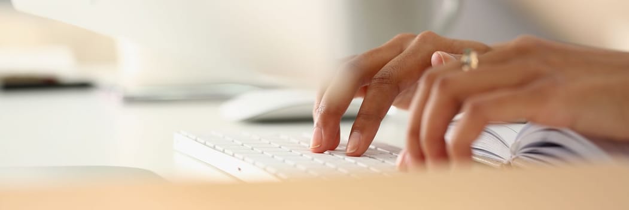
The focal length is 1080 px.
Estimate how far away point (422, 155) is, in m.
0.685
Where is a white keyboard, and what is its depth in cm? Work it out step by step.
Location: (283, 156)
Edge pixels: (175, 149), (394, 165)
Size in pixels = √((394 - 175)² + (165 - 149)²) = 220 px
Actual size ≈ 17.0 cm
Distance from the camera = focal length × actual size / size in pixels = 1080 × 17.0 / 220 = 83.5 cm
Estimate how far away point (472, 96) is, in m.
0.669
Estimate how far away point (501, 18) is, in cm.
111.8
